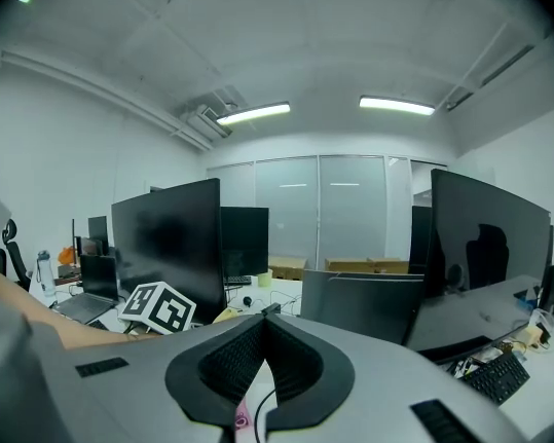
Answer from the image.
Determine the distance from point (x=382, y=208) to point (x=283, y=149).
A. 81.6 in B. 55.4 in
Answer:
A
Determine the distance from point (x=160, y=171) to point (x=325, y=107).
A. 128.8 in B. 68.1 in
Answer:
A
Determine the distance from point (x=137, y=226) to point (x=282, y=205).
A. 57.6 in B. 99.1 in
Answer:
B
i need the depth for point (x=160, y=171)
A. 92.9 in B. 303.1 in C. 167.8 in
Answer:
A
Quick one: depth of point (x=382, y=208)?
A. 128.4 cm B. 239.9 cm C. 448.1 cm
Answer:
B
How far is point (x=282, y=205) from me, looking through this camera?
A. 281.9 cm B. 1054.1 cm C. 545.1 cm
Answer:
A
